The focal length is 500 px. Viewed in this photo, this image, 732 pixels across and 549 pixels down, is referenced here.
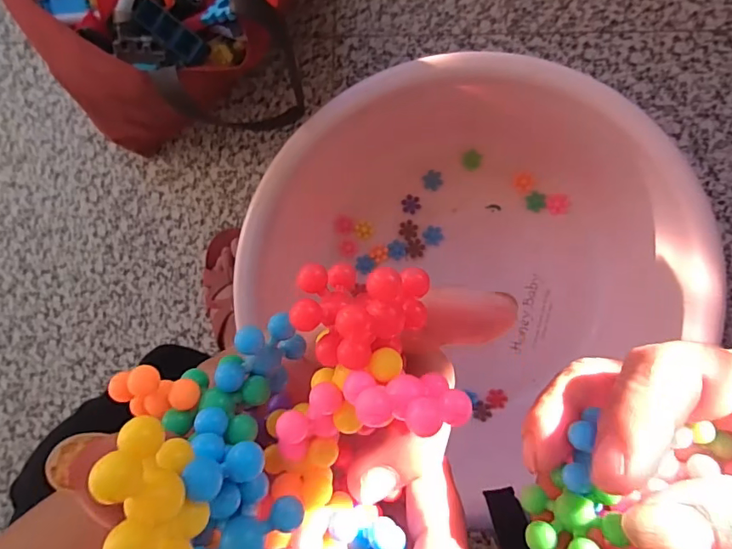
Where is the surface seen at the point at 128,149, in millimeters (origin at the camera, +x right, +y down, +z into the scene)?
(-330, -174, 690)

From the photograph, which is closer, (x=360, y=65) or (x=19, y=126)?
(x=360, y=65)

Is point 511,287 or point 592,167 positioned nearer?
point 592,167

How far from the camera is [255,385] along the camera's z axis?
12.8cm

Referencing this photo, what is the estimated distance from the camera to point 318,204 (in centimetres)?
64.1

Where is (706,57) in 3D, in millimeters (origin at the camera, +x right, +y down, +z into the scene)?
(424, -270, 607)

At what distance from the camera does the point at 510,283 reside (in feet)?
2.230

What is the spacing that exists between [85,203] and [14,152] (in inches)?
5.41

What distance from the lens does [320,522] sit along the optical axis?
0.412ft

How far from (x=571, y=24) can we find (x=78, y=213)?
2.440ft

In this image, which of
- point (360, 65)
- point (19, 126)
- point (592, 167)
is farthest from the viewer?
point (19, 126)

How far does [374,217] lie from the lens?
2.219ft

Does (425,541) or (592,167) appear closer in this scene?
(425,541)

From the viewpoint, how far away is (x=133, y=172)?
0.729 metres

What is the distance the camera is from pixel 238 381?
0.412 feet

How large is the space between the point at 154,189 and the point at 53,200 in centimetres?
16.9

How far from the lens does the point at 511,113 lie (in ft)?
2.018

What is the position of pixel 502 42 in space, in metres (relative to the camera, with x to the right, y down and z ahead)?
(0.177, -0.302, 0.637)

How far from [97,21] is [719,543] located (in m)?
0.597

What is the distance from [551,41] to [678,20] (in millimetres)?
154

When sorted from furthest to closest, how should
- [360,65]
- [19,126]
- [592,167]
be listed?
[19,126], [360,65], [592,167]

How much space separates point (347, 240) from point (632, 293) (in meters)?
0.370

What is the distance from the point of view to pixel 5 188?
0.765 metres
